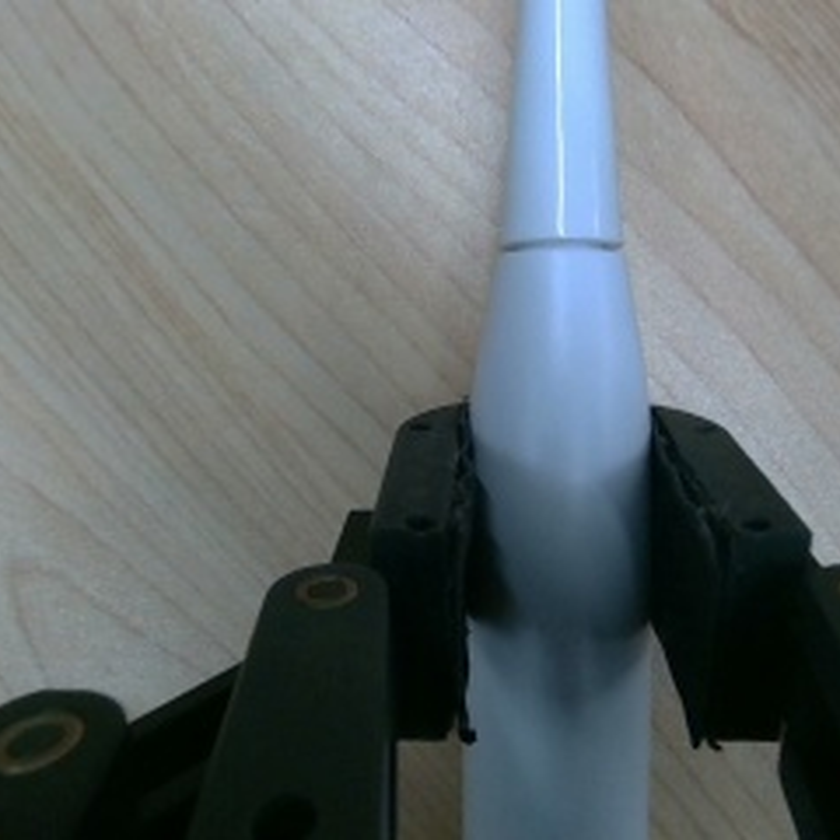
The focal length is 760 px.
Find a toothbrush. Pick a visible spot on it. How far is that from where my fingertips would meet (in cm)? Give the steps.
Where the fingertips would meet: at (552, 463), depth ≈ 11.2 cm
Toothbrush: at (558, 635), depth ≈ 8.6 cm
Ahead = object depth − fingertip depth = 8.6 − 11.2 = -2.6 cm
Right of the fingertips ≈ -0.1 cm
Down from the fingertips ≈ 1.8 cm
Distance = √(ahead² + right² + down²) = √((-2.6)² + (-0.1)² + 1.8²) = 3.2 cm
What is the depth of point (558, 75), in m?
0.083
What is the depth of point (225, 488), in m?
0.111
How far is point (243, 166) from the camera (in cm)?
10.8
